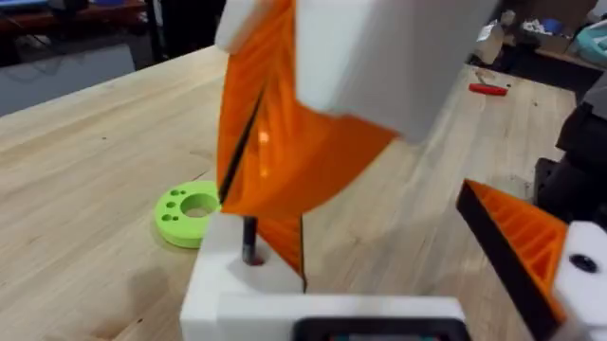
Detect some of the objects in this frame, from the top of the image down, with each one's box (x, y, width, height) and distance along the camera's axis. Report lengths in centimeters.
- red handled tool: [469, 73, 39, 23], 74.0 cm
- lime green plastic ring: [155, 181, 66, 67], 35.7 cm

